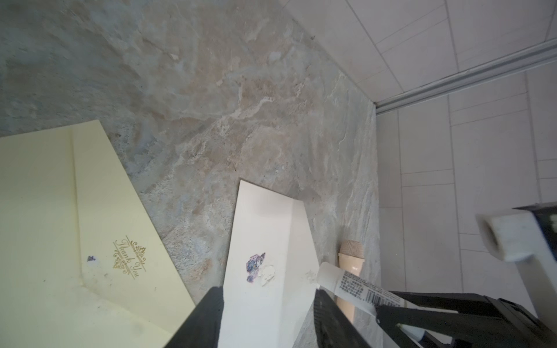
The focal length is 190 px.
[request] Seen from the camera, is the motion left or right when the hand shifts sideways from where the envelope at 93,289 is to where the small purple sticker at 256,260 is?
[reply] right
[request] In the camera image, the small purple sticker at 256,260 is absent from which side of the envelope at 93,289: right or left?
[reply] left
